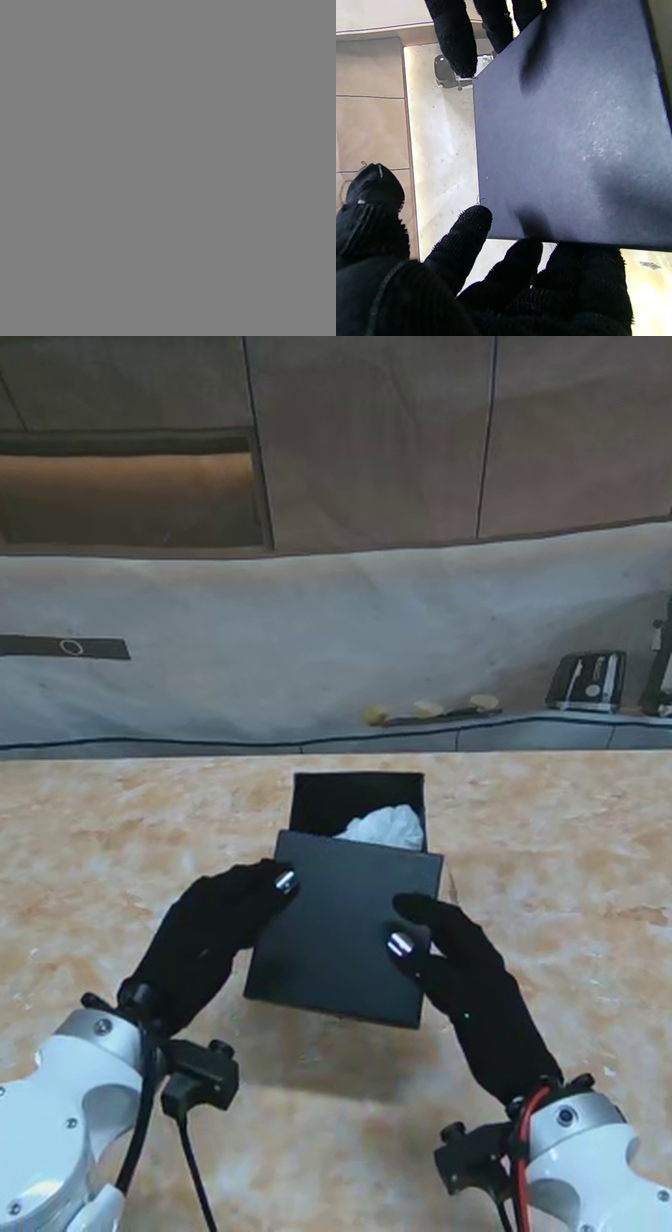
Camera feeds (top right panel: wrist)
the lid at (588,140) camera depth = 136 millimetres.
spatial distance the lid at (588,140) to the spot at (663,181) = 37 millimetres.
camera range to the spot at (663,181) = 112 millimetres.
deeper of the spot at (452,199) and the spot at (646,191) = The spot at (452,199).
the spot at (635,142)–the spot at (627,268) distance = 339 millimetres.
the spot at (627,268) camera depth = 398 millimetres.
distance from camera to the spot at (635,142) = 119 millimetres.
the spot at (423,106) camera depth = 700 millimetres.
